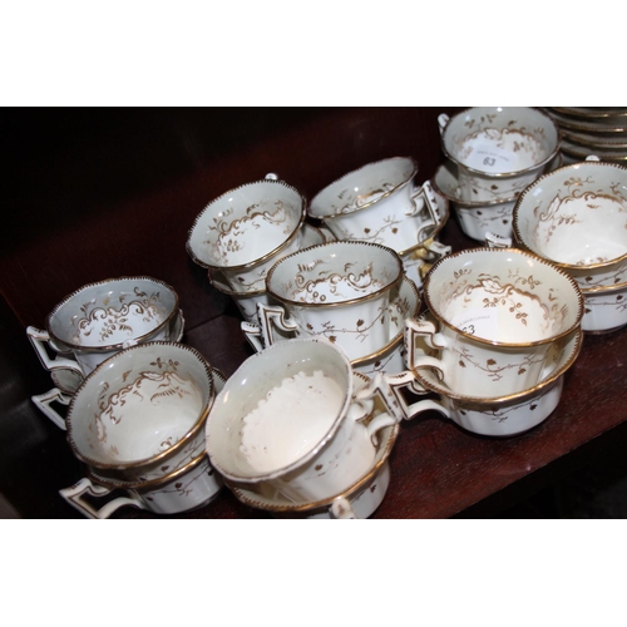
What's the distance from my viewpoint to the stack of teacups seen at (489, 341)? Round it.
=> The camera is 53 cm from the stack of teacups seen at (489, 341).
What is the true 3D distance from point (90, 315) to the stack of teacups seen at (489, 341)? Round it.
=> That's roughly 27 cm.
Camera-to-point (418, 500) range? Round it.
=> Somewhere near 56 cm.
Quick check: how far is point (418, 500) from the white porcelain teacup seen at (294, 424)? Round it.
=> Best guess: 8 cm.
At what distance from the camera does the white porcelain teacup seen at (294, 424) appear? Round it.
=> 57 cm, roughly.
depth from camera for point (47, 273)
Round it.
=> Around 64 cm.
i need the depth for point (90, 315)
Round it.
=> Around 66 cm.
